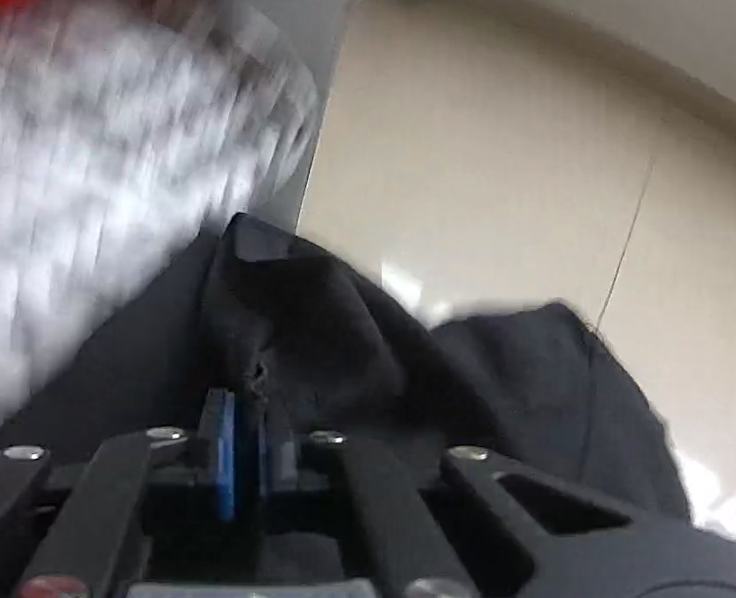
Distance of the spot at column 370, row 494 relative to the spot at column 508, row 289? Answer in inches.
36.7
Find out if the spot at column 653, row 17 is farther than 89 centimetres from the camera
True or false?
true
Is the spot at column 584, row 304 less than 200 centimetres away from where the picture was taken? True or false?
true
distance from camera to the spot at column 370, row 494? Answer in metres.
0.081
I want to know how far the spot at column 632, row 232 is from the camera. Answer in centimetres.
118.7
